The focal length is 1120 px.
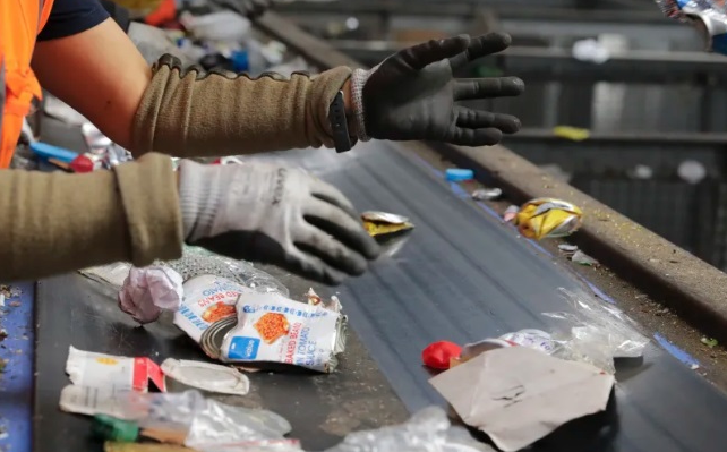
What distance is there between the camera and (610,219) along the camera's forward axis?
221 centimetres

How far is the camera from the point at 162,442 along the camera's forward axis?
1307mm

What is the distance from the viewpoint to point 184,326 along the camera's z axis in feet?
5.28

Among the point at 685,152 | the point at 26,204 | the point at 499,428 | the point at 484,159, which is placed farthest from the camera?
the point at 685,152

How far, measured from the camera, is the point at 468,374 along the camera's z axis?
58.5 inches

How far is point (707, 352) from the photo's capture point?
5.36ft

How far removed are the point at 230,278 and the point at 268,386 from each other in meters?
0.39

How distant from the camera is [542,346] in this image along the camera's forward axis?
159 centimetres

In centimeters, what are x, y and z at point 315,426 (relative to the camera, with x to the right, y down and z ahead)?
(-6, 25, 141)

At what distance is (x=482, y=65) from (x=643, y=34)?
1.94 meters

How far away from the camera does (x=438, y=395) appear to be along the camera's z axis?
1.52 m

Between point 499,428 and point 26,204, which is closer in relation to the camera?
point 26,204

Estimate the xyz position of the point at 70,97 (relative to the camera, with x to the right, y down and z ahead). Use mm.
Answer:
(-476, -208, 1819)

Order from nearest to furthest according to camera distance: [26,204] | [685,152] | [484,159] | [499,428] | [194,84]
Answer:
1. [26,204]
2. [499,428]
3. [194,84]
4. [484,159]
5. [685,152]

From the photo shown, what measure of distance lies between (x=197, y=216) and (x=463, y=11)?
529 cm

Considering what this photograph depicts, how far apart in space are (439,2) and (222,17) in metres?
2.88

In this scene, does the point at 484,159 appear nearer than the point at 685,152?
Yes

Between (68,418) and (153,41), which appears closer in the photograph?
(68,418)

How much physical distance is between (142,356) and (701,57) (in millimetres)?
3194

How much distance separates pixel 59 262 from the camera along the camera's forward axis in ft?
4.01

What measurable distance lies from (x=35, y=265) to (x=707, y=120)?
136 inches

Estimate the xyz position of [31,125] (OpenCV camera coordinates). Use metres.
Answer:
(-0.83, -0.25, 2.81)

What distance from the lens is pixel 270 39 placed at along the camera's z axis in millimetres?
4863
